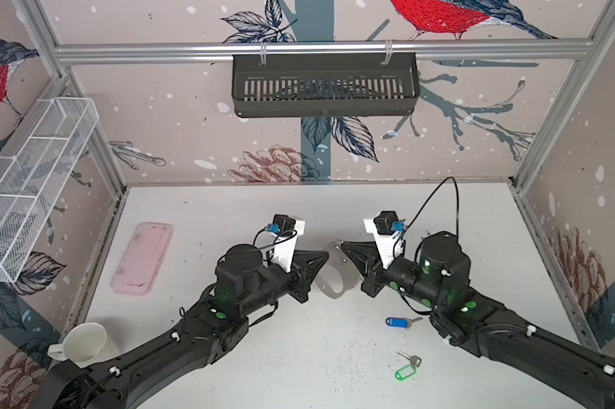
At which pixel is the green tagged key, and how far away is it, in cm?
(405, 372), 88.3 cm
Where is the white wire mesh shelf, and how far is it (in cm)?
(43, 156), 87.9 cm
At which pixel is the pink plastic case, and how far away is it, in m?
(137, 273), 1.030 m
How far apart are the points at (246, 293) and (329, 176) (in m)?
0.70
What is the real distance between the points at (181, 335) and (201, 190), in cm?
74.2
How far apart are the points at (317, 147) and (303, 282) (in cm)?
60.5
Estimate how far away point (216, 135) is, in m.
1.18
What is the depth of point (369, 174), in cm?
127.1
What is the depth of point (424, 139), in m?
1.19
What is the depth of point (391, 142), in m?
1.20
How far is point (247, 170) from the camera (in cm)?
126.8
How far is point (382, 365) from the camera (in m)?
0.89
